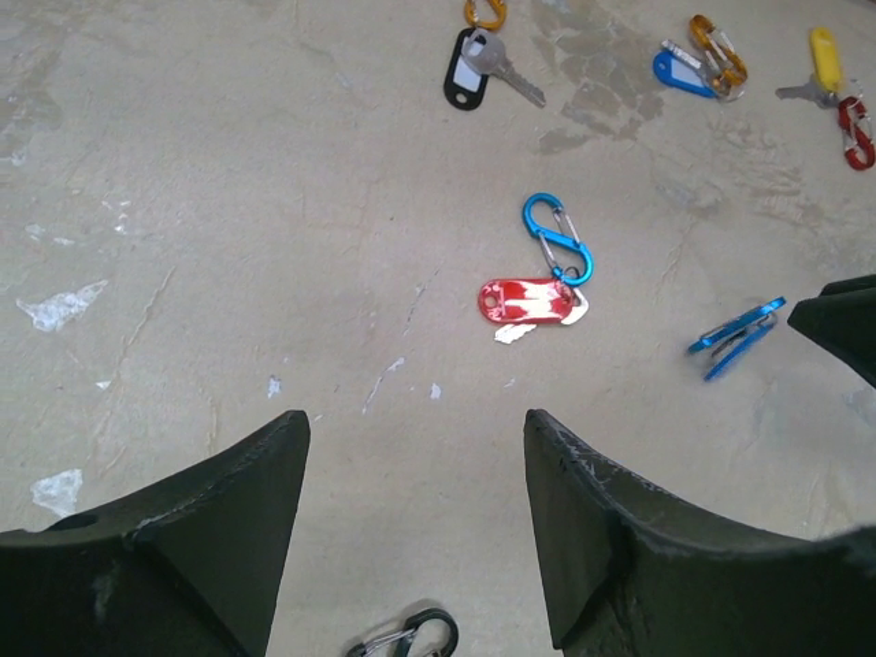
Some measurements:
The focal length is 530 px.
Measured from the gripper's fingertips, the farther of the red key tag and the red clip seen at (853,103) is the red clip.
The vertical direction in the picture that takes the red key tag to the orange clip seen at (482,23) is up.
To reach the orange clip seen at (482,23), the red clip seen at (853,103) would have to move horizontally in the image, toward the left.
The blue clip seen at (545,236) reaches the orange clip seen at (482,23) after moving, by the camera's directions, 3 centimetres left, 12 centimetres up and 1 centimetre forward.
